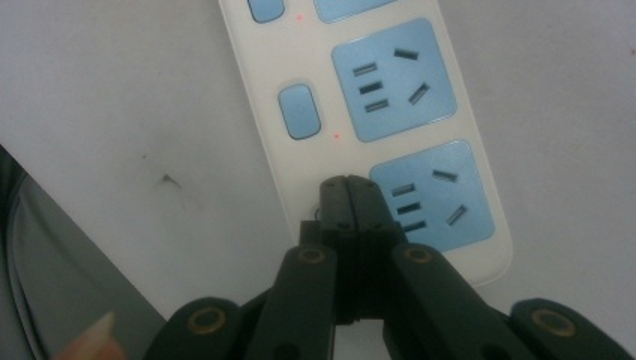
Does the point at x=330, y=143 appear closer to the camera than the point at x=596, y=278 in this picture?
Yes
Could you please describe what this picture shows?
The picture shows a dark gripper reaching over a white power strip with blue socket panels and blue switches, which rests on a pale surface.
For the switch button near x=299, y=111 and the point at x=575, y=17, whose distance to the camera is larger?
The point at x=575, y=17
I'd like the distance from the camera to the point at x=155, y=35.
13.8 cm
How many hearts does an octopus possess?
An octopus possesses three hearts.
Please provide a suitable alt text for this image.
A black gripper is positioned over a white power strip with blue sockets and switches.
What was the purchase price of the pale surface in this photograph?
The price of the surface cannot be determined from the photograph.
